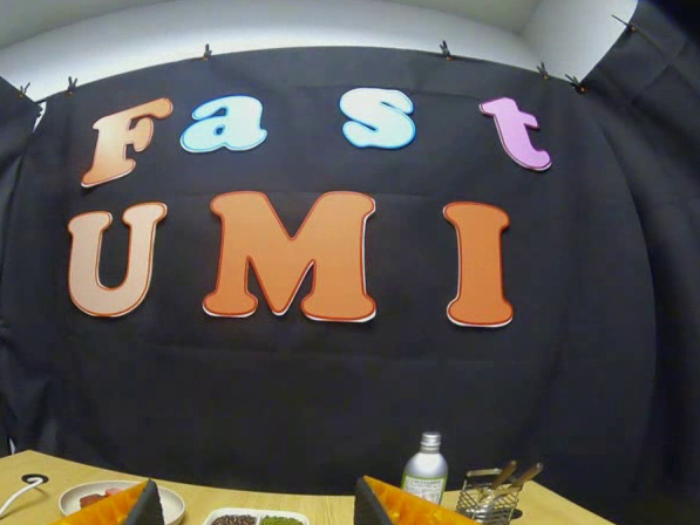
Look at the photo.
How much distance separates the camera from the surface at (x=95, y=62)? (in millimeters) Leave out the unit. 1124
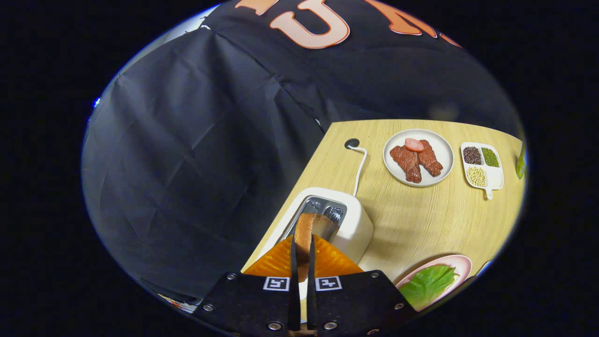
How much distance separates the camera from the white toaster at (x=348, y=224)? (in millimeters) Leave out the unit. 183
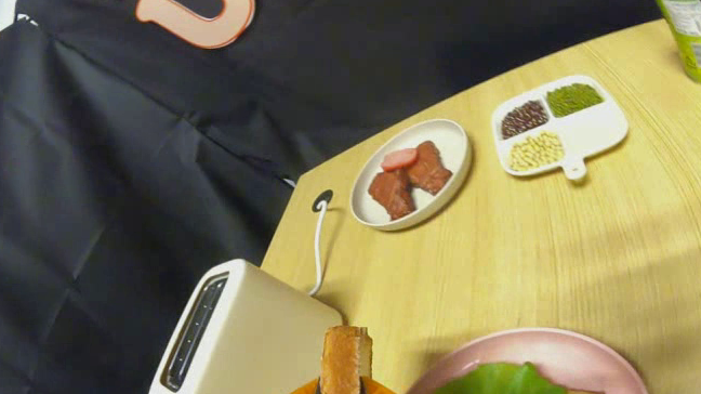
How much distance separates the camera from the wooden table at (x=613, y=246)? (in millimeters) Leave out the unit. 241
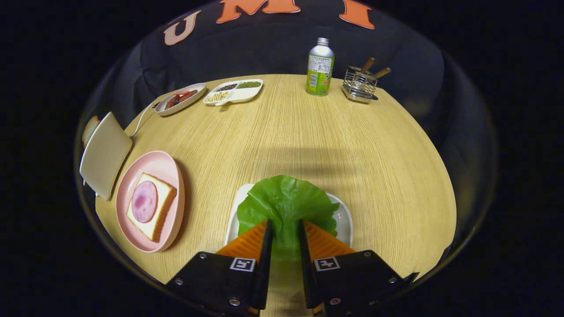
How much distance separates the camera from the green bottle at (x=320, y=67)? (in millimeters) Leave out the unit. 246
